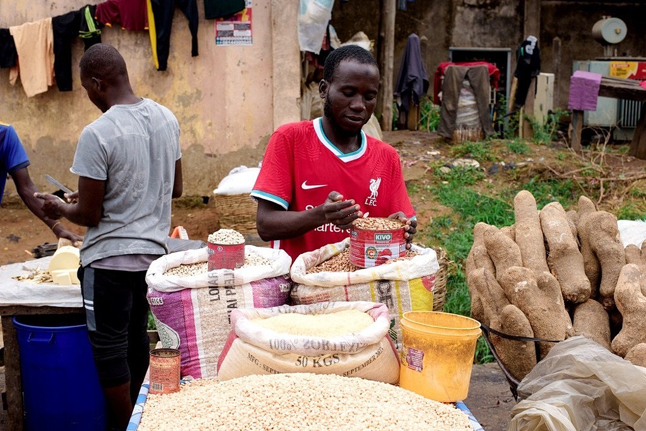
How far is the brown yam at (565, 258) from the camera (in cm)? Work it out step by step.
Edge pixels: (547, 204), (579, 303)
True span: about 40.6 cm
Span in pixels = sqrt((579 - 547)^2 + (303 - 204)^2) = 104 px
Focal length: about 670 px
Distance from the camera = focal length * true span / span in pixels = 670 * 40.6 / 104 = 261.6 cm
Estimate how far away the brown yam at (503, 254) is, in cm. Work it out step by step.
Edge pixels: (490, 226), (498, 281)
True span: about 21.8 cm
Span in pixels = sqrt((498 - 490)^2 + (281 - 226)^2) = 56 px
Distance from the camera = focal length * true span / span in pixels = 670 * 21.8 / 56 = 260.8 cm
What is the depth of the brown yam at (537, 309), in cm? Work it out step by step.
Edge pixels: (519, 266), (561, 340)
True span: about 29.6 cm
Span in pixels = sqrt((561 - 519)^2 + (340 - 266)^2) = 85 px
Distance from the camera = focal length * true span / span in pixels = 670 * 29.6 / 85 = 233.3 cm
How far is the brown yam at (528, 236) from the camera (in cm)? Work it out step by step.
Edge pixels: (521, 190), (535, 272)
True span: about 34.0 cm
Span in pixels = sqrt((535 - 521)^2 + (272 - 190)^2) = 83 px
Distance from the camera = focal length * true span / span in pixels = 670 * 34.0 / 83 = 274.5 cm
